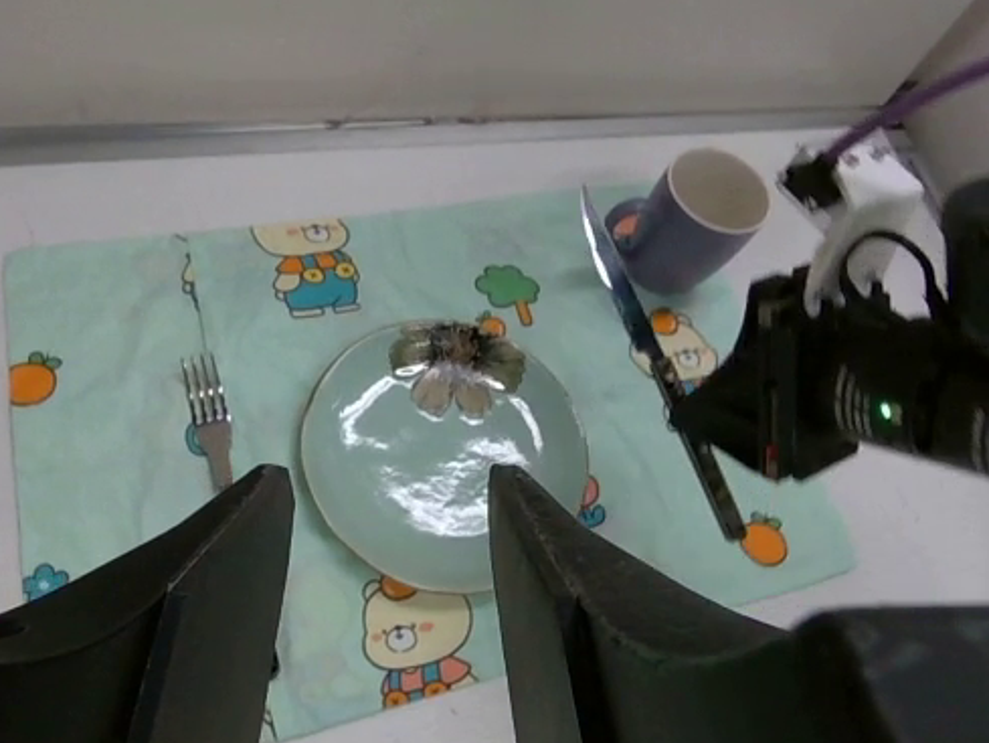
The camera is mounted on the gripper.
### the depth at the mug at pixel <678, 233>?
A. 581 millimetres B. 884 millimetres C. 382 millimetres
A.

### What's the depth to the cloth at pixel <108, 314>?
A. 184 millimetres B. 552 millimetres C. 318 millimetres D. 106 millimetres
B.

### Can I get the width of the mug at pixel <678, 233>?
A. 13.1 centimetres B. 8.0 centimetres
B.

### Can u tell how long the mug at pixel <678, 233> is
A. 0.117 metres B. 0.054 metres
A.

